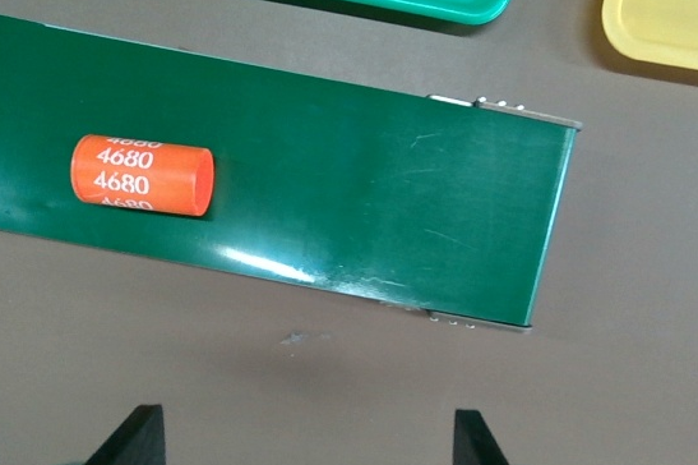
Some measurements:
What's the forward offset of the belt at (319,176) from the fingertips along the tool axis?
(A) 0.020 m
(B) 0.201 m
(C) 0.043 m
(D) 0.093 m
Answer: (B) 0.201 m
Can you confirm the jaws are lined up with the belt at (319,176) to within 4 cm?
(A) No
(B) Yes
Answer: (A) No
